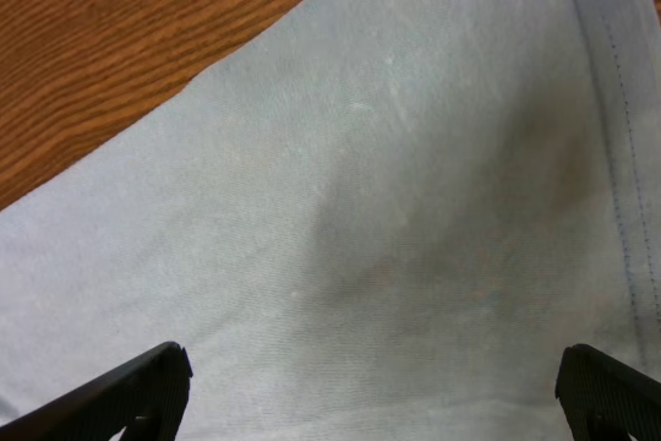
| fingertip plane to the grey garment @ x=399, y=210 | 6.2 cm |
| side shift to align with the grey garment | 0.9 cm to the right |
